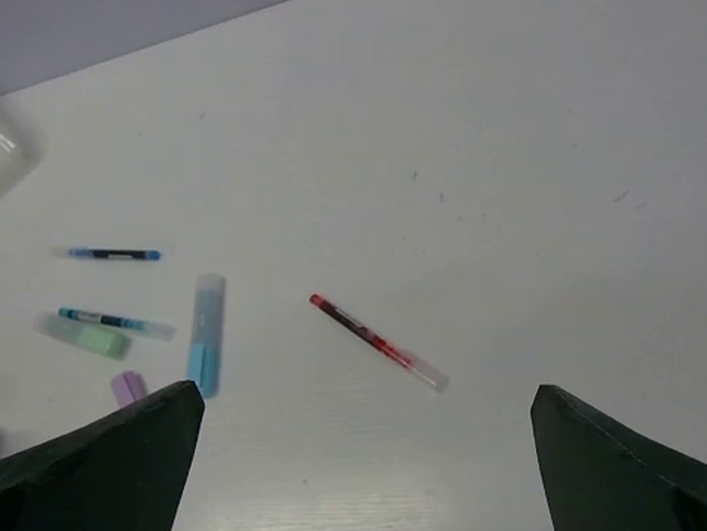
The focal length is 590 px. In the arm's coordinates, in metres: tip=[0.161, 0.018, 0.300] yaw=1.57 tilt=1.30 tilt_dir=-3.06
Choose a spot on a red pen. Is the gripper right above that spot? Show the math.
Red pen: pixel (404, 357)
Spot straight below the gripper: (507, 511)
Gap right in the image ≈ -0.071 m
Gap up in the image ≈ 0.118 m
Image right, in the arm's axes = (cos(yaw), sin(yaw)) = (cos(1.57), sin(1.57)) = (0.001, 1.000)
Image up, in the arm's axes = (-sin(yaw), cos(yaw)) = (-1.000, 0.001)
Move = gap right × image right + gap up × image up = -0.071 × (0.001, 1.000) + 0.118 × (-1.000, 0.001) = (-0.118, -0.071) m
New position = tip + move = (0.161, 0.018) + (-0.118, -0.071) = (0.043, -0.053) m
Length of the move = √((-0.118)² + (-0.071)²) = 0.138 m
Lined up (within 0.02 m)? 0.138 ≥ 0.02, so no
